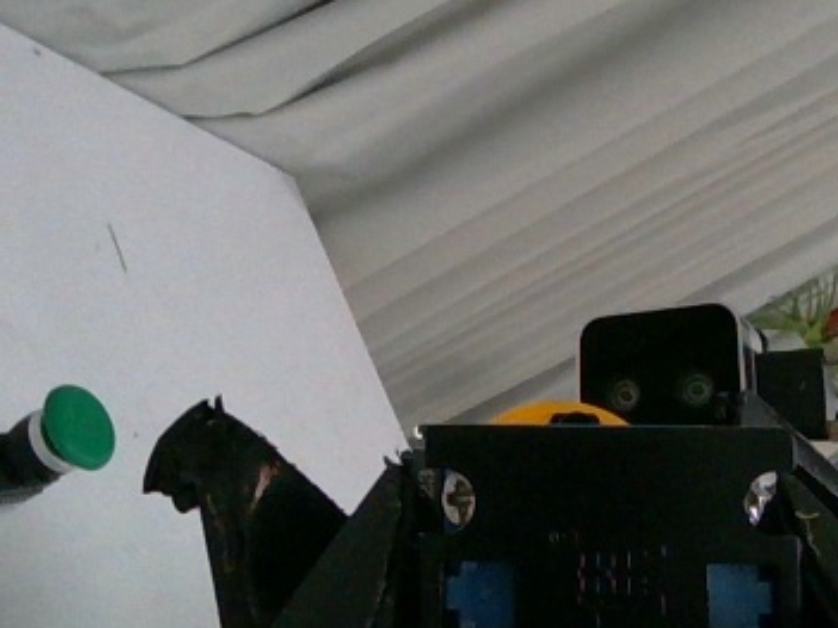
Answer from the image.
- Check whether the width of the green-capped button at (75, 421) is under 0.7 inches.
- nope
